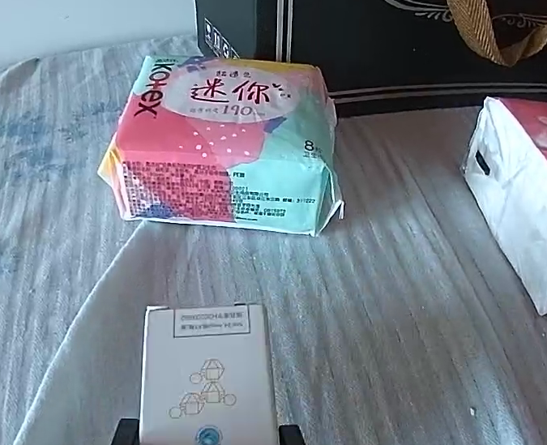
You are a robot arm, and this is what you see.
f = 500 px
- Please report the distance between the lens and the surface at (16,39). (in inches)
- 12.8 inches
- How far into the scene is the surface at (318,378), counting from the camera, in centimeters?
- 16.1 centimeters
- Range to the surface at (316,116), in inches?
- 7.7 inches
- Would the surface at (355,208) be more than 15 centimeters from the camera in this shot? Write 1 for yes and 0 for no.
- 1
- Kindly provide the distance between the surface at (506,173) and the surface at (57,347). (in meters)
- 0.196 meters
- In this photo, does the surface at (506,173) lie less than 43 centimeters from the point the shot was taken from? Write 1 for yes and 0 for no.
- 1
